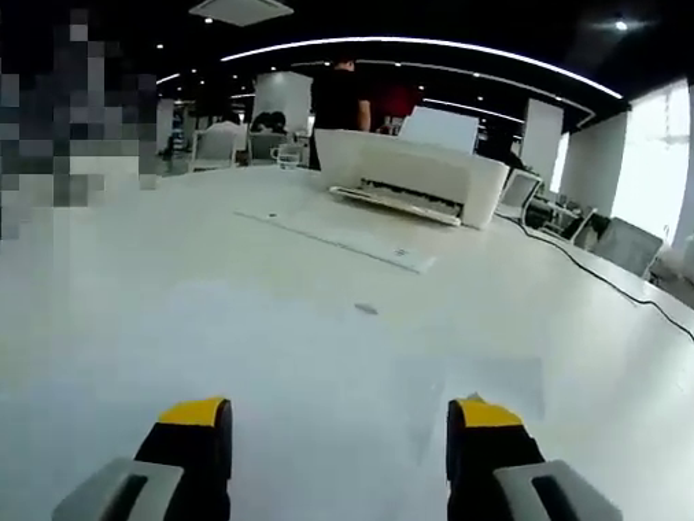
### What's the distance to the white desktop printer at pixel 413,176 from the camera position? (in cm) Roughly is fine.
~60cm.

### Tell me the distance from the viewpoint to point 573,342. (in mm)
~209mm.

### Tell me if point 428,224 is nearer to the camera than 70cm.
Yep.

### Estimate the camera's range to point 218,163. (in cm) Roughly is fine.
~244cm.

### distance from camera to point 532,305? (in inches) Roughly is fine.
~11in.

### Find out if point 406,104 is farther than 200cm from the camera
Yep.

